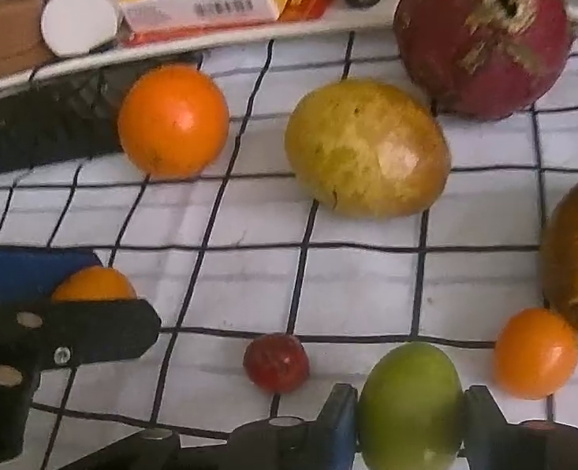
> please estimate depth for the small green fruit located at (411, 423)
Approx. 122mm.
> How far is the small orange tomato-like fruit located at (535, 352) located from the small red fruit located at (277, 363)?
Approx. 84mm.
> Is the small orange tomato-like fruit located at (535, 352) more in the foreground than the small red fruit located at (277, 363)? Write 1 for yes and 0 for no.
1
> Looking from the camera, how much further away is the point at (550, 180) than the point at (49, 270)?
Approx. 41mm.
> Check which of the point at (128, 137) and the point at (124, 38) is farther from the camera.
The point at (124, 38).
